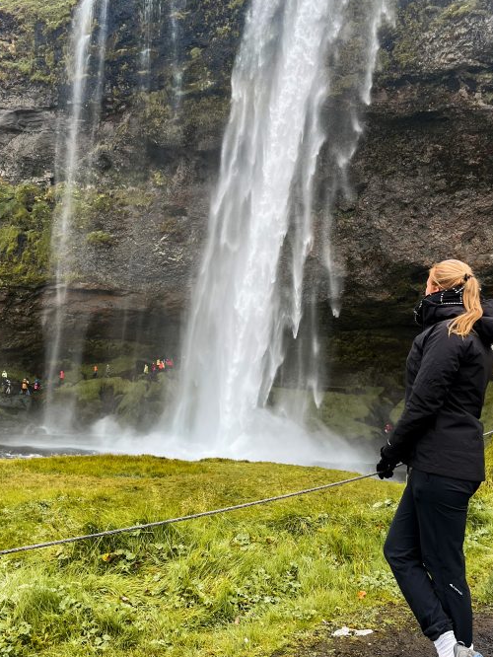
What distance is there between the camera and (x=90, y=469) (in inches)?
697

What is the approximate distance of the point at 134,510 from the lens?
8.91 meters

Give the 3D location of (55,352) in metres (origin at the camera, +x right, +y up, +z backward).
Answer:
(-14.18, -1.78, -43.17)

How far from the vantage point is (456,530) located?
4156 millimetres

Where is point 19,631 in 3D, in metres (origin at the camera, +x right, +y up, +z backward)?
(-1.93, -2.57, -5.00)

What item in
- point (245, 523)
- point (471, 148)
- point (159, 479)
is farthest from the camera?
point (471, 148)

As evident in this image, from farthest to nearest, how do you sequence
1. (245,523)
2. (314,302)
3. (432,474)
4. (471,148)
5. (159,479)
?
(314,302), (471,148), (159,479), (245,523), (432,474)

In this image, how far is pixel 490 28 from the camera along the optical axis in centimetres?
3027

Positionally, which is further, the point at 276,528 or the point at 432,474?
the point at 276,528

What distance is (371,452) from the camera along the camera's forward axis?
123 ft

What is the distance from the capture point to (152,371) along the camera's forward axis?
43.0 meters

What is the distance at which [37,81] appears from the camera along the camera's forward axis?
42009 mm

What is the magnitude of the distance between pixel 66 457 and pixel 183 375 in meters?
20.9

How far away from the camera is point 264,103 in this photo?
3533 cm

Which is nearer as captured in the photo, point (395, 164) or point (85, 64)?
point (395, 164)

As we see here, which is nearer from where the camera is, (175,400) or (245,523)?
(245,523)

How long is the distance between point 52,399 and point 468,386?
4263 cm

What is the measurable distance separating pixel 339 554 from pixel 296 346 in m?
32.5

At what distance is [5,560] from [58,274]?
116ft

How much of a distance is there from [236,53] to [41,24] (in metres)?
17.9

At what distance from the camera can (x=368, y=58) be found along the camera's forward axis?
1272 inches

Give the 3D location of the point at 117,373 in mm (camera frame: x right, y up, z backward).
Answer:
(-9670, -3357, -43730)

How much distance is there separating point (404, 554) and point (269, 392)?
35256mm
